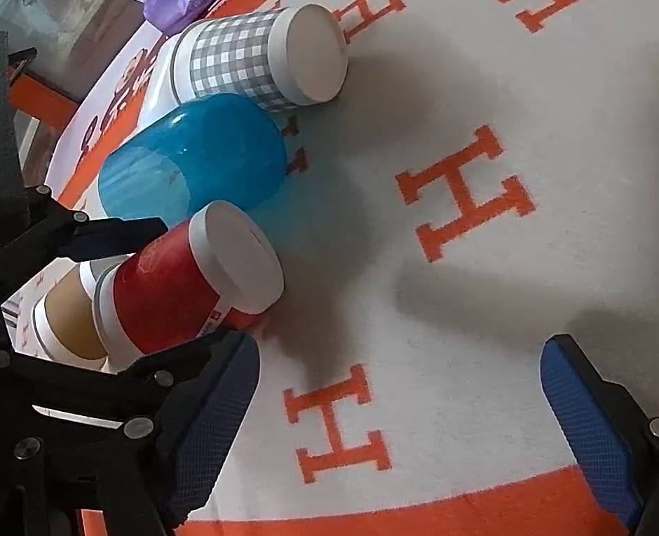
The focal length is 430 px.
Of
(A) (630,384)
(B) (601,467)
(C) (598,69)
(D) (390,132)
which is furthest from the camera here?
(D) (390,132)

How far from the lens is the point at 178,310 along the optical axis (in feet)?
0.58

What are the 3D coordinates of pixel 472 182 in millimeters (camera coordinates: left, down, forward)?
(-56, -34, 161)

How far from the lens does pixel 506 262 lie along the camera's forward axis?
14.4 centimetres

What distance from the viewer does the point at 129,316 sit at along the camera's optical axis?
7.23 inches

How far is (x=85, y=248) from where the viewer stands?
184 millimetres

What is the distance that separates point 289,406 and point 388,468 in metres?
0.06

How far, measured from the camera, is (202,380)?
3.87 inches

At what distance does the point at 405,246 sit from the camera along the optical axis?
17.3cm

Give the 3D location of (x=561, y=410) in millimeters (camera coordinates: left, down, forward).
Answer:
(-59, 39, 96)

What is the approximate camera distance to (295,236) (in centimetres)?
21.7

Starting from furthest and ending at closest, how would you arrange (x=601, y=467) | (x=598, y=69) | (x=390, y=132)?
(x=390, y=132), (x=598, y=69), (x=601, y=467)

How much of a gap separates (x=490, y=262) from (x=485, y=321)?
0.85 inches

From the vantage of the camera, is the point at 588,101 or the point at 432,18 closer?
the point at 588,101

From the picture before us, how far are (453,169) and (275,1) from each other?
0.26m

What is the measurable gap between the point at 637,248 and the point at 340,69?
6.90 inches

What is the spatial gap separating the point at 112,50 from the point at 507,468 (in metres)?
0.96

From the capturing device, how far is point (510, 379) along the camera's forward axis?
13.3 cm

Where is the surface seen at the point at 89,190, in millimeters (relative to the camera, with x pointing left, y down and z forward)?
(318, -92, 494)

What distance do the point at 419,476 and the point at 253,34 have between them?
21.4cm

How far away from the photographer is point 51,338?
27.5 centimetres

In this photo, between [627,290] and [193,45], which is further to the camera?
[193,45]

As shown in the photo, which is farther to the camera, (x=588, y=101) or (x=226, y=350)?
(x=588, y=101)
